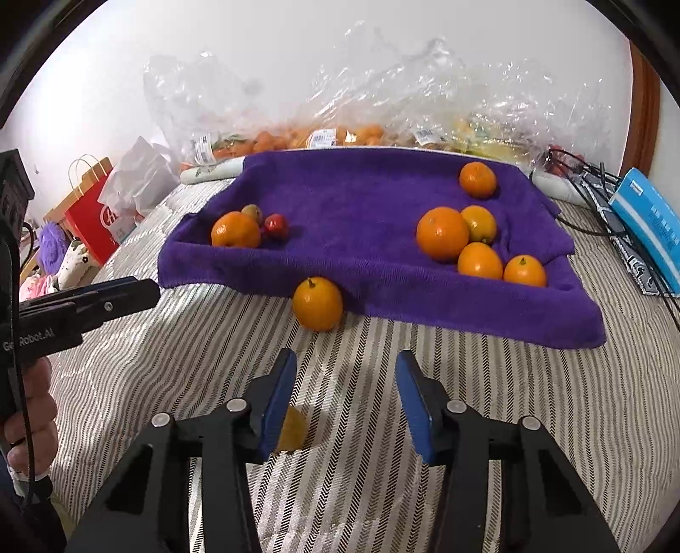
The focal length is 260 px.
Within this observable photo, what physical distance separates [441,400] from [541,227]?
17.9 centimetres

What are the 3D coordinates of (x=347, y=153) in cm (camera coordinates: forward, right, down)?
(29.6, 0.3, -16.9)

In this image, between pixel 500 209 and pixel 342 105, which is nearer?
pixel 500 209

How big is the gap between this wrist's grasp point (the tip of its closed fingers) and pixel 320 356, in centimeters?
3.4

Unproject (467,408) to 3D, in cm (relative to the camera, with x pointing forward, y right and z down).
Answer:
(7.3, 4.0, 3.9)

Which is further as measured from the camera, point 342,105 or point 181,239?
point 342,105

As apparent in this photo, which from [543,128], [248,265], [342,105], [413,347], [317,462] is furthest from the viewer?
[342,105]

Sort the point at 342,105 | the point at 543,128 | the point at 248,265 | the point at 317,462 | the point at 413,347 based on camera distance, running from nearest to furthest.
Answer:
the point at 317,462 → the point at 413,347 → the point at 248,265 → the point at 543,128 → the point at 342,105

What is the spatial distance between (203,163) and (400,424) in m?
0.47

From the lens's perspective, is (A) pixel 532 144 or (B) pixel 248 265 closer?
(B) pixel 248 265

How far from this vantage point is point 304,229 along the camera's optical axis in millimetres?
241

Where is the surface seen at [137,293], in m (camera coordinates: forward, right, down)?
(0.119, -0.124, 0.003)

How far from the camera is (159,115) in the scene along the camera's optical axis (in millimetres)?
266

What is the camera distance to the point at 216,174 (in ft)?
1.25

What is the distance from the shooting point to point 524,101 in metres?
0.22

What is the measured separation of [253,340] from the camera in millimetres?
172

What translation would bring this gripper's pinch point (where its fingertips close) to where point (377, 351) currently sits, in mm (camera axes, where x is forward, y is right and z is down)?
(27, 19, 2)

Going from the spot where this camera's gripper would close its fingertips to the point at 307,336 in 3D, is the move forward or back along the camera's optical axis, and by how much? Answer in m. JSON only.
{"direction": "forward", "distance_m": 0.040}

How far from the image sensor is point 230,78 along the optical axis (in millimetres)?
299

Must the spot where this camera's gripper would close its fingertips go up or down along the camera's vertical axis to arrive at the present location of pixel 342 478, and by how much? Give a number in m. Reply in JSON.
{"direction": "down", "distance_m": 0.059}

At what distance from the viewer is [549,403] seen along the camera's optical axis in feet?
0.37

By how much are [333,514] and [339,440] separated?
0.04 metres

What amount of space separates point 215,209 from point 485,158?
1.056ft

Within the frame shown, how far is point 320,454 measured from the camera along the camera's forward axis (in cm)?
11.7

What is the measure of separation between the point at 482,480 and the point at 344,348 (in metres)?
0.12

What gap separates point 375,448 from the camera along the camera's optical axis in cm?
11.7

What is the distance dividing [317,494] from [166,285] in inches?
9.01
